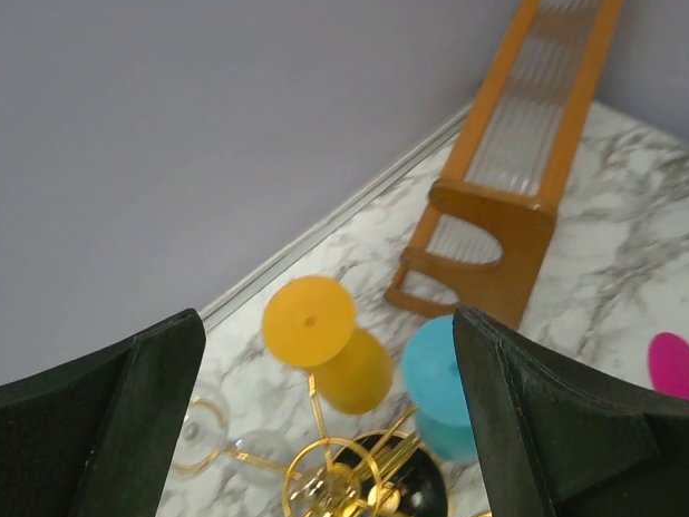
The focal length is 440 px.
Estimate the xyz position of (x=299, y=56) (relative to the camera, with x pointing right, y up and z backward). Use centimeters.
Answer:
(-5.7, 25.8, -55.7)

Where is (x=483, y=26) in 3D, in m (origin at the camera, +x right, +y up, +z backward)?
(0.240, 0.402, -0.751)

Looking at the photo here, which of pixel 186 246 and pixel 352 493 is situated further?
pixel 186 246

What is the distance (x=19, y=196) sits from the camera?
447mm

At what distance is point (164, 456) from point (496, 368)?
90mm

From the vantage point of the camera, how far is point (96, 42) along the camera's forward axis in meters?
0.409

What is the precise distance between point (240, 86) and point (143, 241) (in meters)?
0.237

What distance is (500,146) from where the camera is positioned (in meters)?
0.409

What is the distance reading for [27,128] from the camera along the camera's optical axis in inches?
16.36

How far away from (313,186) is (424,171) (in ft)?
0.674

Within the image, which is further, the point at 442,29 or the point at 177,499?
the point at 442,29

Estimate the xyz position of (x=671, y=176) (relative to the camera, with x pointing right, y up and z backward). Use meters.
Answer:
(0.516, 0.129, -0.677)

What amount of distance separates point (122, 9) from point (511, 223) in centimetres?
40.5

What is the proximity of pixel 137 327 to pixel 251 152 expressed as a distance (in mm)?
320

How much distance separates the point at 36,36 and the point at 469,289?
1.597ft

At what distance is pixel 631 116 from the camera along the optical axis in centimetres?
76.5

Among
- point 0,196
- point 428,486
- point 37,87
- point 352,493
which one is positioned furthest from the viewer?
point 428,486

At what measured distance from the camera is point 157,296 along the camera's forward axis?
652 mm

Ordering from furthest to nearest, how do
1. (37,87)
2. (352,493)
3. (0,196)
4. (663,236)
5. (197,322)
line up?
1. (663,236)
2. (0,196)
3. (37,87)
4. (352,493)
5. (197,322)

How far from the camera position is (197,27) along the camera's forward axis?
459mm

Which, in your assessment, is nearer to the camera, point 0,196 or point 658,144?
point 0,196

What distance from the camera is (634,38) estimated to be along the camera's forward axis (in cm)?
70.5

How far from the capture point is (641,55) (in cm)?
71.4
